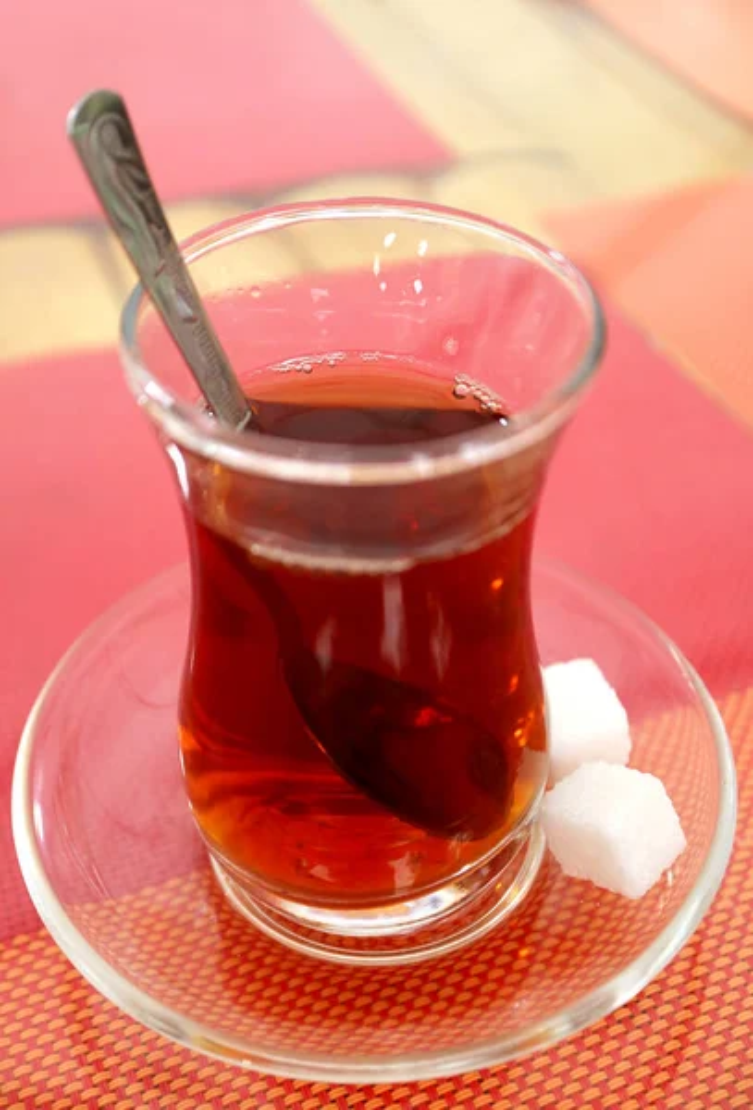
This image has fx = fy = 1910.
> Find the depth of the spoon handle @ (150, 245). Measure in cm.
It's roughly 23.1 centimetres from the lens.
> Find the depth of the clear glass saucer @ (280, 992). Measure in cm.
It's roughly 26.4 centimetres from the lens.
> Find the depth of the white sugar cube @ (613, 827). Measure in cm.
It's roughly 27.1 centimetres from the lens.
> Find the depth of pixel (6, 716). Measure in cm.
It's roughly 31.0 centimetres from the lens.
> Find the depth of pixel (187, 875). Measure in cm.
It's roughly 28.1 centimetres from the lens.
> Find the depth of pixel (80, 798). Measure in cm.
It's roughly 28.8 centimetres from the lens.
